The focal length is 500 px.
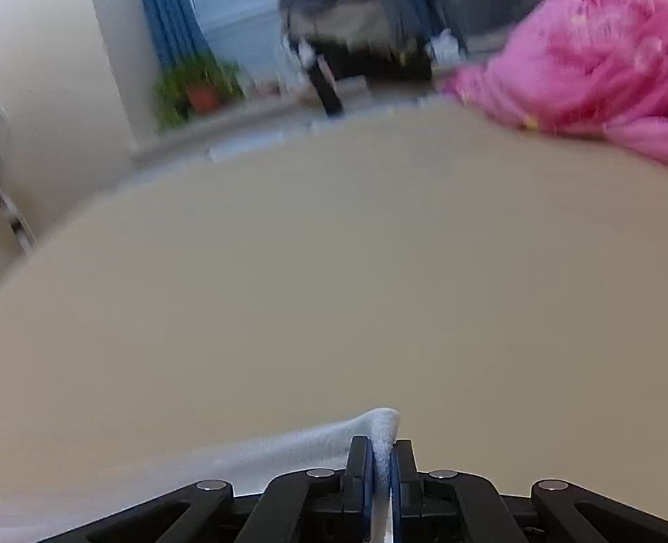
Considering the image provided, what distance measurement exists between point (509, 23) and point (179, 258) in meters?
1.58

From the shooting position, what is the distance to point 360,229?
61.6cm

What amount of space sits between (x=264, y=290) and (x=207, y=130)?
1500mm

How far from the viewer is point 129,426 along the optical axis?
38.0 cm

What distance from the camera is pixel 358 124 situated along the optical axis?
4.058 ft

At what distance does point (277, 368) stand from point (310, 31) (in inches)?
69.46

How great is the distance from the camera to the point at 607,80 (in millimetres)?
689

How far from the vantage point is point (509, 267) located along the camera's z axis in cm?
45.1

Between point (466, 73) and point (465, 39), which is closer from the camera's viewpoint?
point (466, 73)

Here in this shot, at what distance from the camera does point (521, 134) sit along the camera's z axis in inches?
33.82

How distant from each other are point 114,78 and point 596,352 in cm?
196.4

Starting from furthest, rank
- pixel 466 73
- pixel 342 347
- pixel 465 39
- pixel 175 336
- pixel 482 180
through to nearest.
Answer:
1. pixel 465 39
2. pixel 466 73
3. pixel 482 180
4. pixel 175 336
5. pixel 342 347

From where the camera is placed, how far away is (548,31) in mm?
843

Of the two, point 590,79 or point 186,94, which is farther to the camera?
point 186,94

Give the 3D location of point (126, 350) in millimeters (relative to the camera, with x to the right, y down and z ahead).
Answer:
(-224, 78, 500)

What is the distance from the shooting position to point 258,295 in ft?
1.73

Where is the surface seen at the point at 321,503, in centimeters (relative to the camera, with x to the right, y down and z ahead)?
(-0.3, 4.5, 9.1)

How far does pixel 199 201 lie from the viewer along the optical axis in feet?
3.10

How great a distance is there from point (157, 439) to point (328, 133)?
982mm

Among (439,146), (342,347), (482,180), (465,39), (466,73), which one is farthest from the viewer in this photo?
(465,39)

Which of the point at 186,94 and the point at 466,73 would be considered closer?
the point at 466,73

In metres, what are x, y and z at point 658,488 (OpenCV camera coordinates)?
(0.174, 0.112, 0.207)

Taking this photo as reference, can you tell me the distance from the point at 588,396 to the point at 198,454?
0.27 metres
